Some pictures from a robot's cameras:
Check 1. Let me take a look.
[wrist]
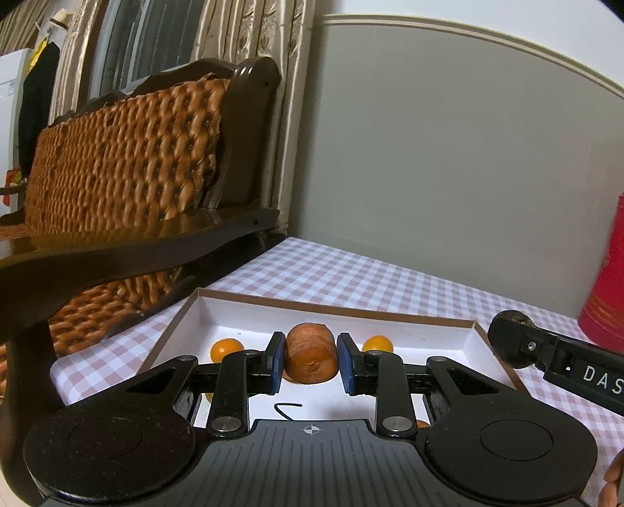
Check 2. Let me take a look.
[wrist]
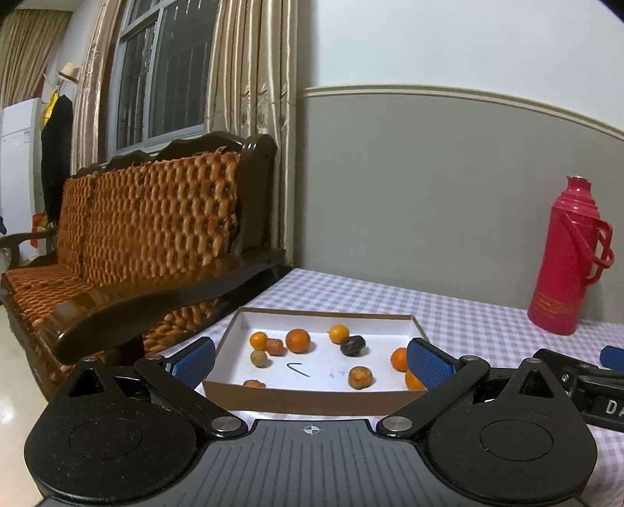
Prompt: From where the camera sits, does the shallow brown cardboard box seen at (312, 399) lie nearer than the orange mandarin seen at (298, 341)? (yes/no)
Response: Yes

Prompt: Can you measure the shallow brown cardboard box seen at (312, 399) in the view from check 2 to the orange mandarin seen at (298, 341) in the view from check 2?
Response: 5.5 inches

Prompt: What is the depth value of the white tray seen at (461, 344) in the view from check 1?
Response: 12.4 inches

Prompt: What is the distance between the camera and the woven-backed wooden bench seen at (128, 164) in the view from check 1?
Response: 23.0 inches

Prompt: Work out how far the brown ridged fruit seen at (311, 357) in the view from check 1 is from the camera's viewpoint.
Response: 5.1 inches

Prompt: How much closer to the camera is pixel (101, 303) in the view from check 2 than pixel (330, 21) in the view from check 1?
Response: 5.6 inches

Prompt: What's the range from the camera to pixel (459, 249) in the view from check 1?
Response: 21.8 inches

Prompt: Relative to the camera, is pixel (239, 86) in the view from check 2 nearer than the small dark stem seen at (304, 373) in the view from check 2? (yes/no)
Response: No

